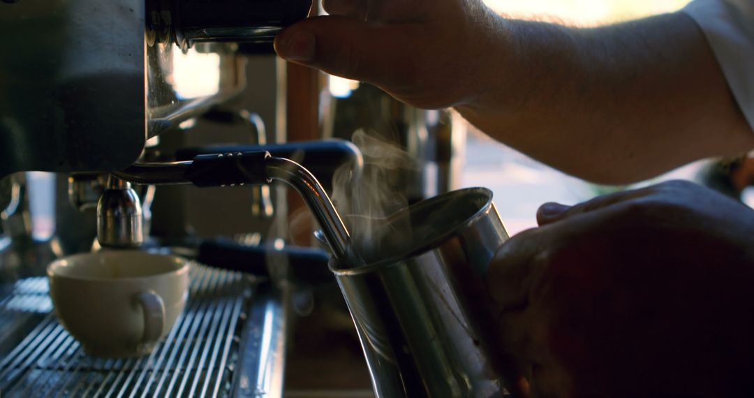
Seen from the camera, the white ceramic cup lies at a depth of 76 cm.
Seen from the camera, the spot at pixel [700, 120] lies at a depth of 102 cm.
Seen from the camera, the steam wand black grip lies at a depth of 57 cm.
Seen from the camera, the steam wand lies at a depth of 57 cm.
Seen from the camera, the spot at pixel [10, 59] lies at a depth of 51 cm.
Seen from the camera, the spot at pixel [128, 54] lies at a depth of 52 cm.
